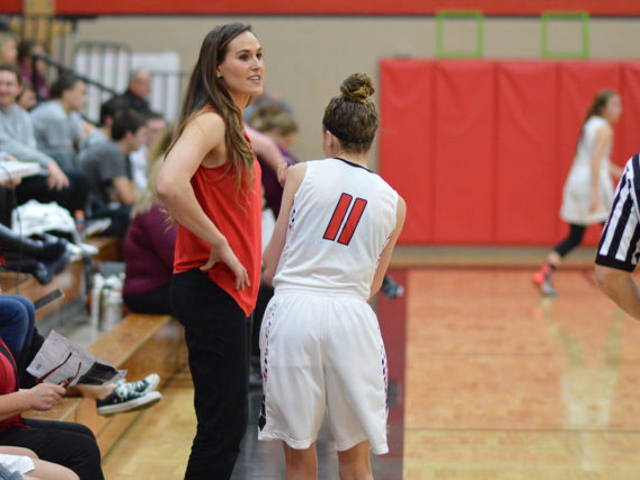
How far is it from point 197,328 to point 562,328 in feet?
25.6

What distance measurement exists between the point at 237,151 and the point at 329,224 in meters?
0.30

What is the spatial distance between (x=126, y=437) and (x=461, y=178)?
12.4 m

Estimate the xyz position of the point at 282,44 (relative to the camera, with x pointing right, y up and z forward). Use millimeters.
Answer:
(-407, 2110, 20918)

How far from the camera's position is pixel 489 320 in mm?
13096

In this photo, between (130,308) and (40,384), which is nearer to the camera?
(40,384)

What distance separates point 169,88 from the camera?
834 inches

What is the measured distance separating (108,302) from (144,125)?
291 centimetres

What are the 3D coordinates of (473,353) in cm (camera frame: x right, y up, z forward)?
(89, -65, 1118)

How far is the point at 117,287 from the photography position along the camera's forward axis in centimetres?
1109

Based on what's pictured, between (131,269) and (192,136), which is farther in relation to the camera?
(131,269)

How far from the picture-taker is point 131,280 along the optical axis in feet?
31.7

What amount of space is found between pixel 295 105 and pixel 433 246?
86.7 inches

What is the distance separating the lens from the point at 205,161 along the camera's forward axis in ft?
16.1

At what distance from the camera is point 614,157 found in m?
19.7

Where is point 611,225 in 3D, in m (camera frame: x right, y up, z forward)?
(0.63, 0.03, 4.22)

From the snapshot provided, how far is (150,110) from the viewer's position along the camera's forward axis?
17.1 m

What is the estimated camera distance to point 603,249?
168 inches

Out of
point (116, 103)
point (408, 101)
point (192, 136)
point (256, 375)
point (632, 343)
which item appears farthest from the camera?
point (408, 101)

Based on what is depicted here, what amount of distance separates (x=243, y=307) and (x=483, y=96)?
15007 mm

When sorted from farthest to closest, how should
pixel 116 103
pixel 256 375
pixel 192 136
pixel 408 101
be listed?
pixel 408 101
pixel 116 103
pixel 256 375
pixel 192 136

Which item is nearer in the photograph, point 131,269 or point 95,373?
point 95,373

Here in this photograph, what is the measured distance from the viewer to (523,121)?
1988cm
